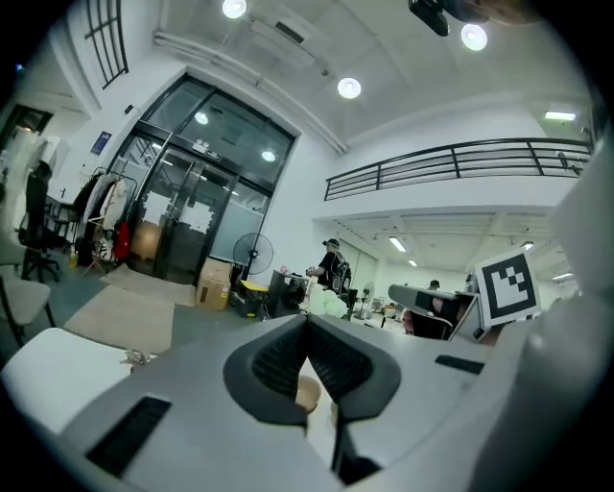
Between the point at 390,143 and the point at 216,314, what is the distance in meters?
5.30

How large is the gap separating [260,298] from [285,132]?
4486 mm

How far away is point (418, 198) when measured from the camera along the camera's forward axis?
2085 mm

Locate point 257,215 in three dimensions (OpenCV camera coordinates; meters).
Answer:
(-1.163, -0.662, 3.414)

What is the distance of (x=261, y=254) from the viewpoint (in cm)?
317.6

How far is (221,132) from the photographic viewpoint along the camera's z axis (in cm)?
269.5

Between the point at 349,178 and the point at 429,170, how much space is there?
6.474 ft

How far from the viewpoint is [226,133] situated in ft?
9.12

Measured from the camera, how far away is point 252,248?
328.2cm

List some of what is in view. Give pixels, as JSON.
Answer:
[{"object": "bowl", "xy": [308, 392]}]

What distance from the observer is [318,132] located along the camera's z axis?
378.2 centimetres

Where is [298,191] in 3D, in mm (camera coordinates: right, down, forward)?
(-177, -1375, 3778)

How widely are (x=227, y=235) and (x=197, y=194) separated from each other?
110.1 centimetres

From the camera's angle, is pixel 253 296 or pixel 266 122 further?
pixel 266 122

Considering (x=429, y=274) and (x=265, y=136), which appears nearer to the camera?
(x=265, y=136)

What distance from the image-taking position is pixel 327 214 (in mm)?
3719

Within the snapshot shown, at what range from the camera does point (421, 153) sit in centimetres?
230.3
